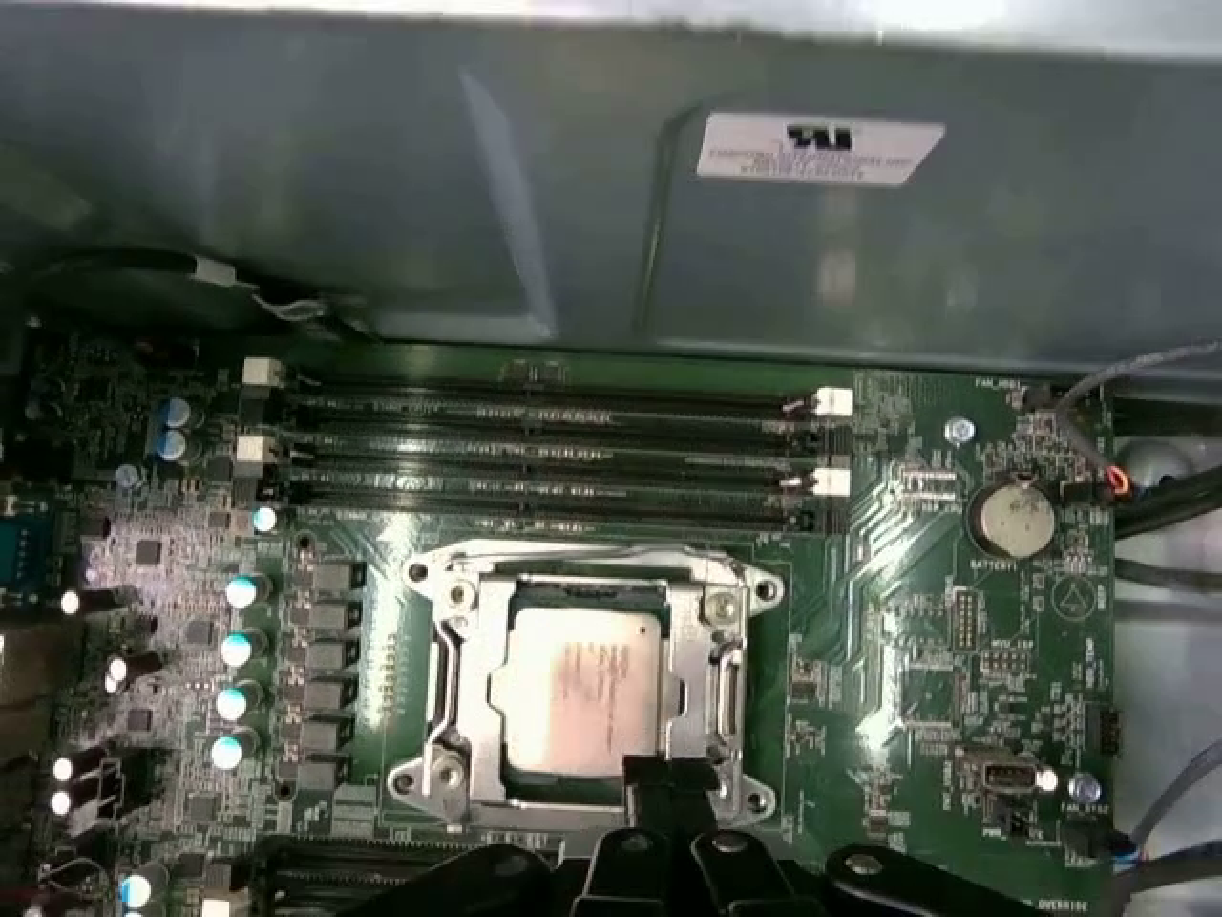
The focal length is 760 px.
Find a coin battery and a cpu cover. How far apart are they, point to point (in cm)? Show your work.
Coin battery: at (1012, 518), depth ~ 20.1 cm
Cpu cover: at (461, 640), depth ~ 20.0 cm
Offset in the image plane ~ 15.1 cm
Depth offset = 20.1 - 20.0 = 0.1 cm
Total distance = sqrt(offset in the image plane**2 + depth offset**2) = sqrt(15.1**2 + 0.1**2) = 15.1 cm
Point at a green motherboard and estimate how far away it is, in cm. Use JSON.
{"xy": [917, 633], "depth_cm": 20.4}
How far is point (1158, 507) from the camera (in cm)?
21.6
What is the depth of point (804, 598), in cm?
20.5
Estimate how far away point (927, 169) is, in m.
0.105
